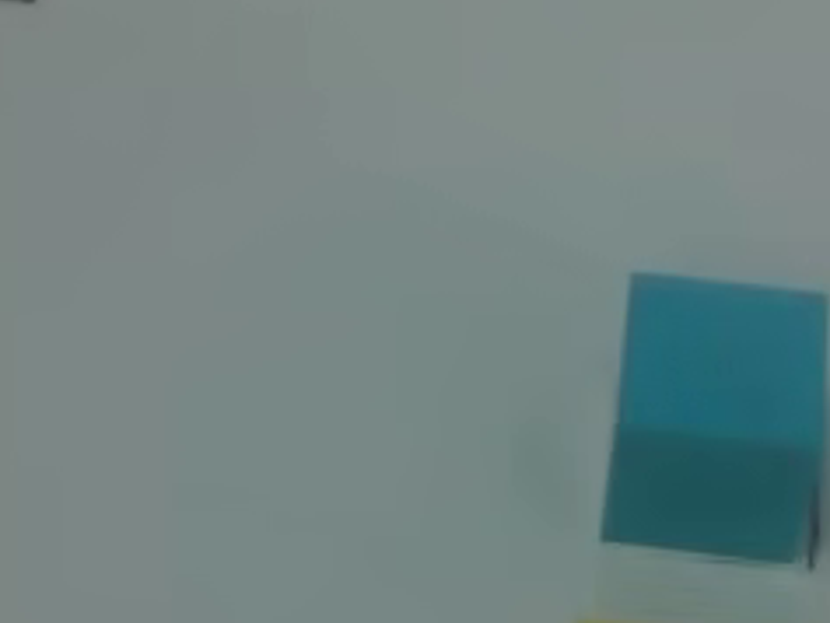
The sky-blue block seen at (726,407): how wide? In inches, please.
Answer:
1.6
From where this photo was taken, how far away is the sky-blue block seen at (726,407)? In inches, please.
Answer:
16.2
